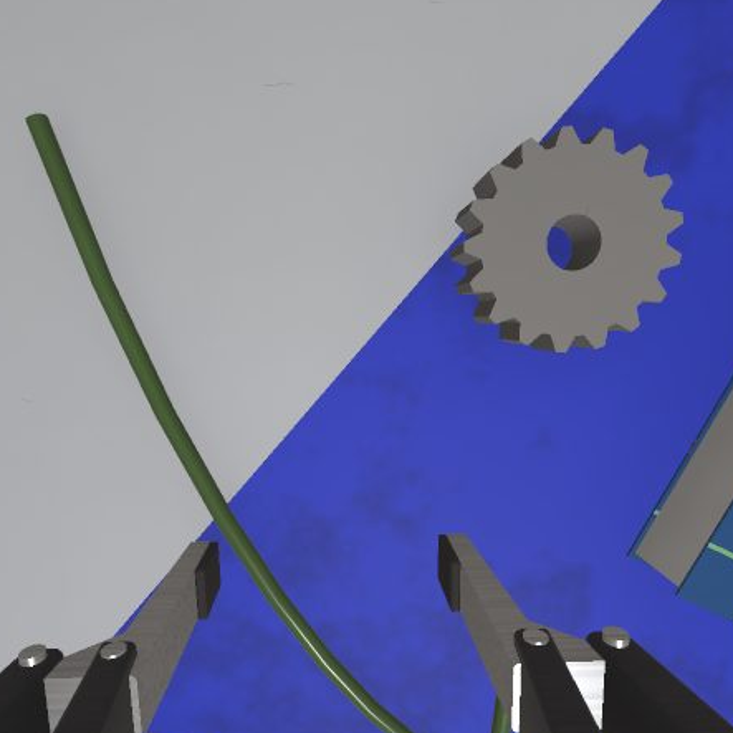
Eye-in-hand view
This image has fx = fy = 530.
Question: Compute the distance along the gripper's forward axis from the finger tips to the point at x=98, y=48. Give it in centimeters. Format: JSON
Answer: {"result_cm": 2.1}

Question: Compute the distance along the gripper's forward axis from the finger tips to the point at x=310, y=282. Give it in centimeters. Format: JSON
Answer: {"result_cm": 2.1}

Question: Compute the distance along the gripper's forward axis from the finger tips to the point at x=58, y=116. Give it in centimeters. Format: JSON
Answer: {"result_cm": 2.1}

Question: The distance from the gripper fingertips to the gear at x=598, y=232 is what, in centimeters? Format: JSON
Answer: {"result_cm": 11.8}

Question: Tell me whether the point at x=98, y=48 sits left of the fingers. Format: JSON
Answer: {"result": true}

Question: Are you pointing at the point at x=310, y=282 closely enough that the miss is under 4.8 cm? Format: JSON
Answer: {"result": false}

Question: to point at the point at x=58, y=116 how must the gripper move in left right and up down
Give it in centimeters. Format: JSON Positive means right and up.
Answer: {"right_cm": -7.9, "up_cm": 12.8}

